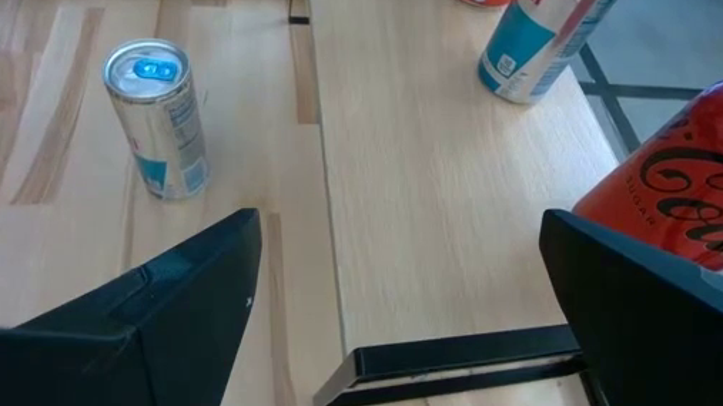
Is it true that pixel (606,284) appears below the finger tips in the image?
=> yes
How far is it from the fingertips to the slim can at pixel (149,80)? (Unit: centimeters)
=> about 24.4 centimeters
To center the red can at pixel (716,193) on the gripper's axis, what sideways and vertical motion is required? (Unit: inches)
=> right: 4.8 inches, down: 0.8 inches
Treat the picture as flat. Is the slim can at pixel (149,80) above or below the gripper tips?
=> above
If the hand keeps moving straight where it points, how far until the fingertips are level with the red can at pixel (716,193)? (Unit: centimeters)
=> about 6.6 centimeters
